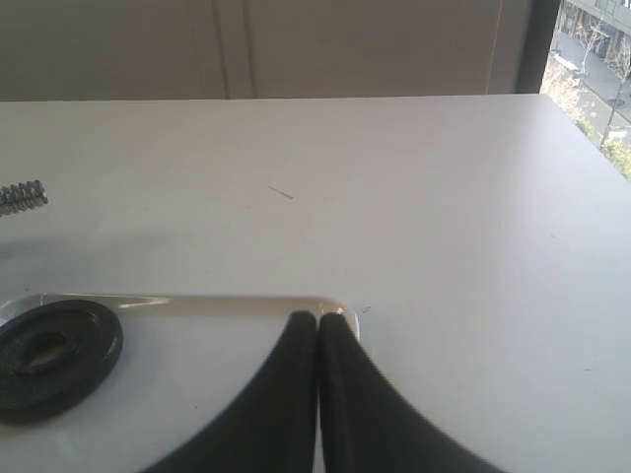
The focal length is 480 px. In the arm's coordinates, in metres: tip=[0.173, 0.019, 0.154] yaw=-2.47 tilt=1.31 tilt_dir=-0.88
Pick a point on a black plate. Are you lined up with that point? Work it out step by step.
Black plate: at (49, 358)
Spot straight below the gripper: below the image
Gap right in the image ≈ -0.192 m
Gap up in the image ≈ 0.139 m
Image right, in the arm's axes = (cos(yaw), sin(yaw)) = (cos(-2.47), sin(-2.47)) = (-0.783, -0.622)
Image up, in the arm's axes = (-sin(yaw), cos(yaw)) = (0.622, -0.783)
Move = gap right * image right + gap up * image up = -0.192 * (-0.783, -0.622) + 0.139 * (0.622, -0.783) = (0.237, 0.011) m
New position = tip + move = (0.173, 0.019) + (0.237, 0.011) = (0.410, 0.030) m
Length of the move = sqrt(0.237^2 + 0.011^2) = 0.237 m
Lined up (within 0.02 m)? 0.237 >= 0.02, so no
